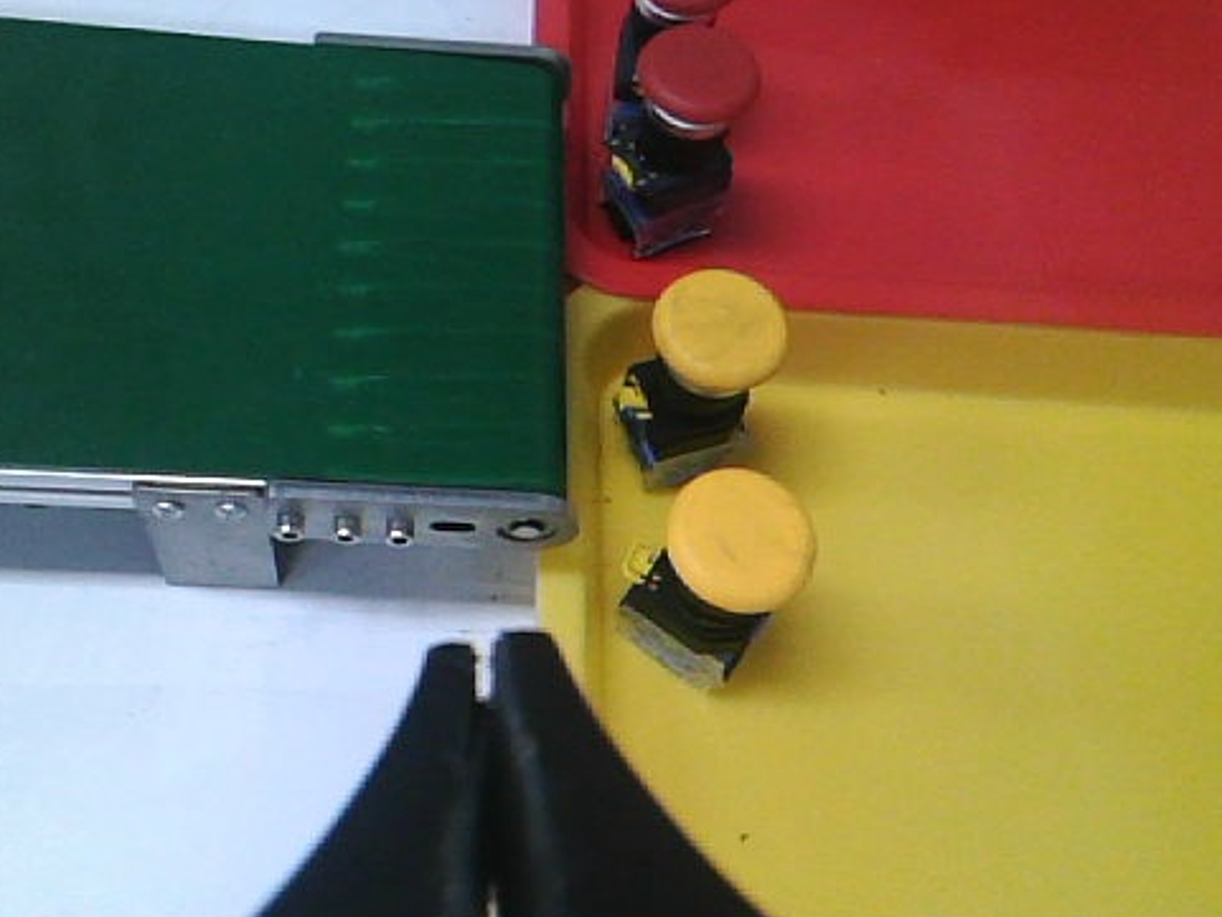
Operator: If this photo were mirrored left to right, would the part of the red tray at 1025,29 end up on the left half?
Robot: yes
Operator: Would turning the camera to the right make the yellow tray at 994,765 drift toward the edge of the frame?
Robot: no
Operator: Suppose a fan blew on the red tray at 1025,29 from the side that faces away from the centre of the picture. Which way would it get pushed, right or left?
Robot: left
